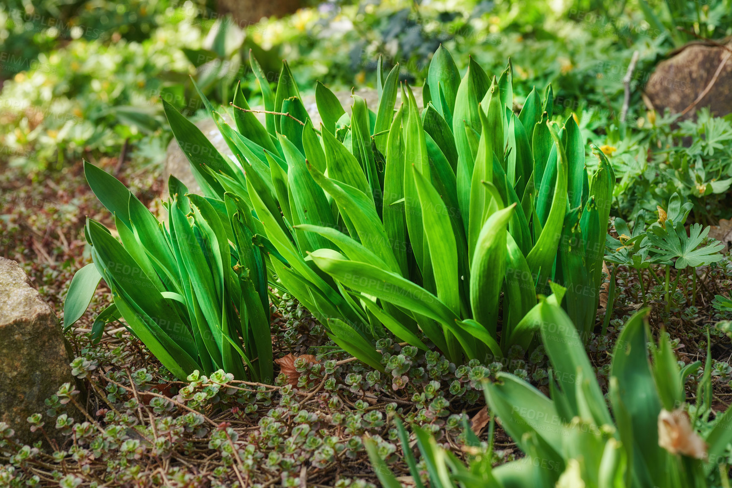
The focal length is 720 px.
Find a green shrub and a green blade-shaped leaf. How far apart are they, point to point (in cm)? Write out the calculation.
Green shrub: at (386, 213), depth ≈ 62.8 cm
Green blade-shaped leaf: at (80, 294), depth ≈ 67.1 cm
Difference across the image ≈ 29.5 cm
Depth difference = 67.1 - 62.8 = 4.3 cm
Straight-line distance = sqrt(difference across the image^2 + depth difference^2) = sqrt(29.5^2 + 4.3^2) = 29.8 cm
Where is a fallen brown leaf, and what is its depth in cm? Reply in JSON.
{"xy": [679, 434], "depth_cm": 41.8}
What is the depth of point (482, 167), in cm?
55.4
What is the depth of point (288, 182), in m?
0.64
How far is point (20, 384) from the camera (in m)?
0.62
